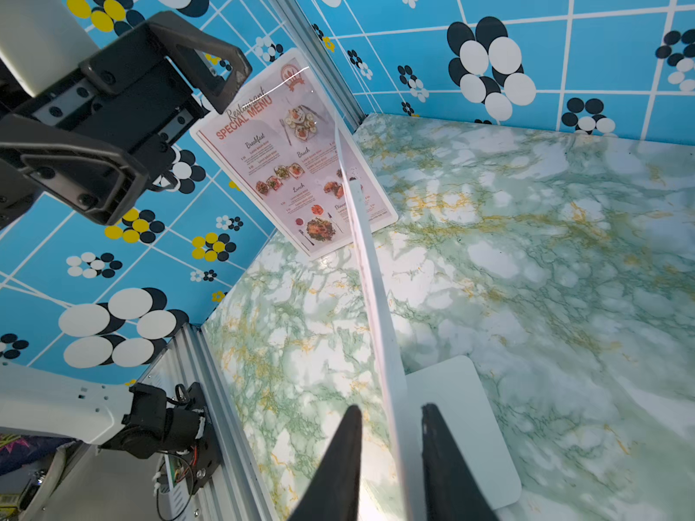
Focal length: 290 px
The image puts the rack at (x=460, y=419) at a depth of 339 mm.
The camera is separated from pixel (x=86, y=61) by 206 mm.
The actual distance between pixel (x=407, y=113) and the rack at (x=460, y=419) is close to 626 mm.
The Euclidean distance from pixel (x=497, y=120) to pixel (x=251, y=174) measures 458 mm.
Given pixel (x=497, y=120) and pixel (x=407, y=113), the farther one from the lens is pixel (x=407, y=113).
The 3D distance between pixel (x=655, y=55) and pixel (x=86, y=61) comes to 528 mm.
Relative to the camera, pixel (x=655, y=55) sits at a depth of 284 mm.
From pixel (x=316, y=50) to pixel (x=290, y=291) it is 582 mm.
